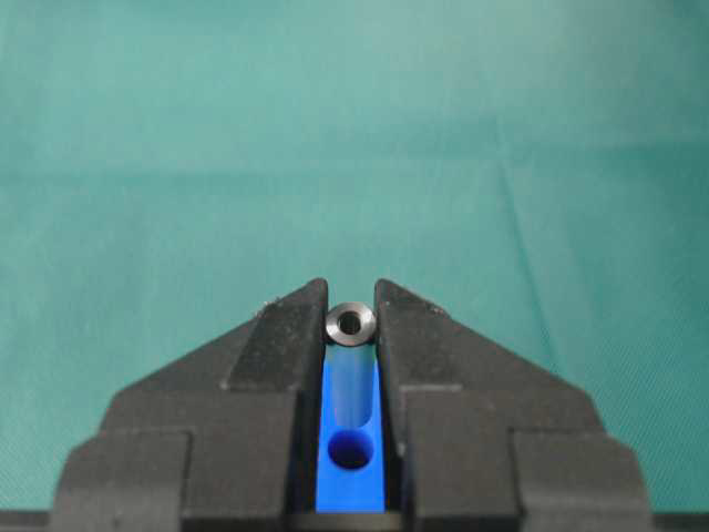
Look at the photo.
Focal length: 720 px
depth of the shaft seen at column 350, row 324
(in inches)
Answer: 5.8 inches
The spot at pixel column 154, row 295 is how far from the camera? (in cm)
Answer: 29.2 centimetres
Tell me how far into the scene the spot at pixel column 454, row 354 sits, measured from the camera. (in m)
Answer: 0.109 metres
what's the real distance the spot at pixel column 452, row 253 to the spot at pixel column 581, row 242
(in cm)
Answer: 5.8 centimetres
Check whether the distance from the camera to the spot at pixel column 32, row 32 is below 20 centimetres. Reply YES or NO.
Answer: NO
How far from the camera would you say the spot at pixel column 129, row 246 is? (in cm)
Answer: 30.5 centimetres
